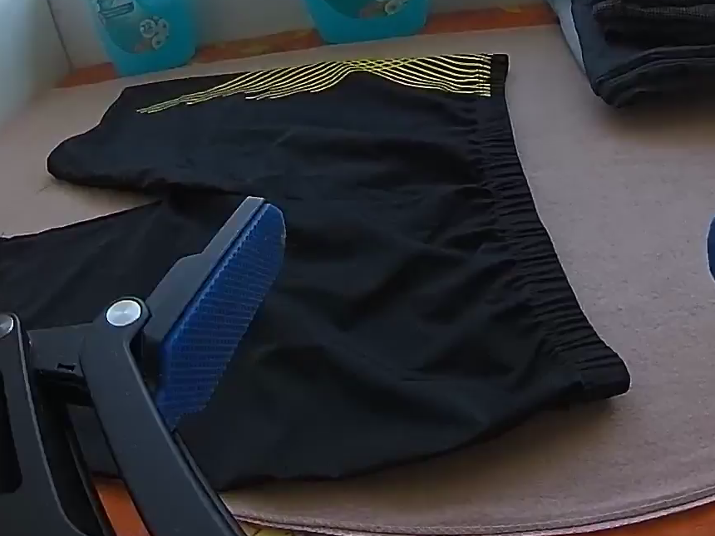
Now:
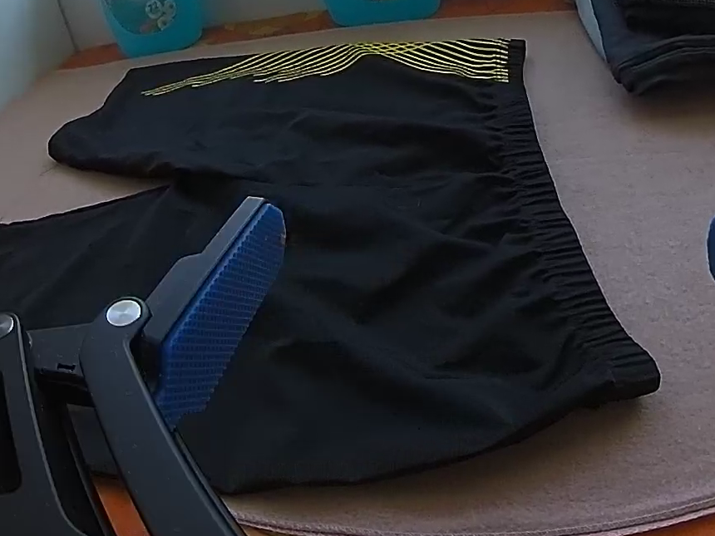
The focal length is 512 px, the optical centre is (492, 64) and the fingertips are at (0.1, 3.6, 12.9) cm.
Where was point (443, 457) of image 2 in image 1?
[418, 454]
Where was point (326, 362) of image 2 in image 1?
[311, 366]
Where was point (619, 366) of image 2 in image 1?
[588, 369]
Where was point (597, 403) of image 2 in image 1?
[566, 404]
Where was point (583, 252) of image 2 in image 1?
[557, 260]
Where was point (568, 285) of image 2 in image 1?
[542, 291]
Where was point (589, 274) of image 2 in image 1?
[563, 281]
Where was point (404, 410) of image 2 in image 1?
[383, 411]
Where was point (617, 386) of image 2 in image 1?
[585, 388]
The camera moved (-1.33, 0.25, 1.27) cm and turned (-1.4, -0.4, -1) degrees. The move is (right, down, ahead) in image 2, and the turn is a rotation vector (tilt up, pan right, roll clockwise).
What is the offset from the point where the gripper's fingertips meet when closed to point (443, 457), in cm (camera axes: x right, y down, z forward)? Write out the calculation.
Match in image 1: (418, 454)
Lens distortion: too large to triangulate
Estimated depth ≈ 16.4 cm
Right of the camera ≈ -2.0 cm
Down from the camera ≈ 16.2 cm
From the fingertips = (right, down, depth) − fingertips = (-2.0, 16.2, 16.4) − (0.1, 3.6, 12.9) = (-2.1, 12.6, 3.5) cm
Between the fingers? no
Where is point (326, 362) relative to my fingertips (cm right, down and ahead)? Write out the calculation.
Match in image 1: (311, 366)
Lens distortion: too large to triangulate
Estimated depth ≈ 20.6 cm
Right of the camera ≈ -8.0 cm
Down from the camera ≈ 14.4 cm
From the fingertips = (right, down, depth) − fingertips = (-8.0, 14.4, 20.6) − (0.1, 3.6, 12.9) = (-8.1, 10.8, 7.7) cm
Between the fingers? no
